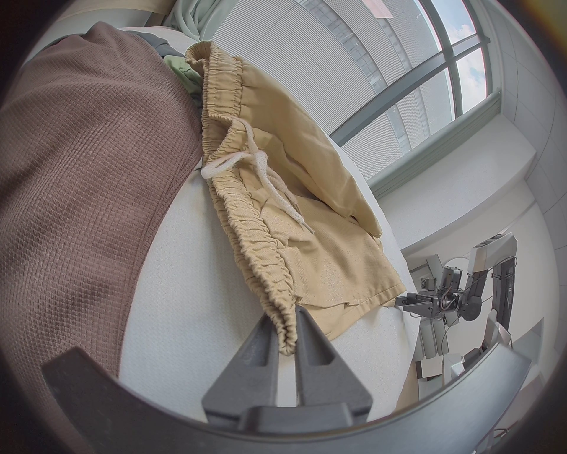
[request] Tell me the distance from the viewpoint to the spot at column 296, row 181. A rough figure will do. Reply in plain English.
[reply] The camera is 17 cm from the spot at column 296, row 181.
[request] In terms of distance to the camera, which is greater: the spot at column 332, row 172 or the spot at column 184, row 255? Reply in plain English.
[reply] The spot at column 332, row 172 is deeper.
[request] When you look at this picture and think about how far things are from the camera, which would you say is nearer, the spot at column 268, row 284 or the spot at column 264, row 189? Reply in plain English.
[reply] Going with the spot at column 268, row 284.
